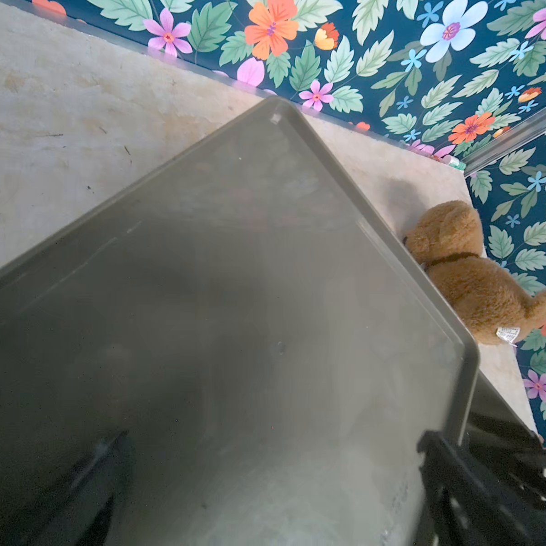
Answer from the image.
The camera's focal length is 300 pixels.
[INFO] L/R of the brown teddy bear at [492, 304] w.r.t. gripper: right
[INFO] the brown teddy bear distance along gripper axis: 294 mm
